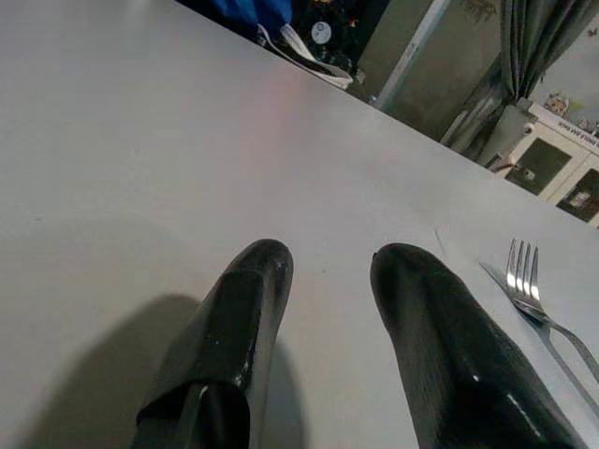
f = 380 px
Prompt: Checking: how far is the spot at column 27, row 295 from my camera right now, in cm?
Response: It's roughly 9.2 cm from the lens.

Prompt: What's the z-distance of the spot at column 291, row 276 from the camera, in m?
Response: It's 0.118 m away.

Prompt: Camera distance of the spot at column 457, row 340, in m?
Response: Roughly 0.063 m from the viewpoint.

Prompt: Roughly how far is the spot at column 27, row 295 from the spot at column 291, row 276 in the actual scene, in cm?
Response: Around 6.9 cm, point to point.

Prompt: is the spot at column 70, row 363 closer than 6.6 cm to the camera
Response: No.

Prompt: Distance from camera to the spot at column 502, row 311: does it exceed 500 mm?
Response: No.

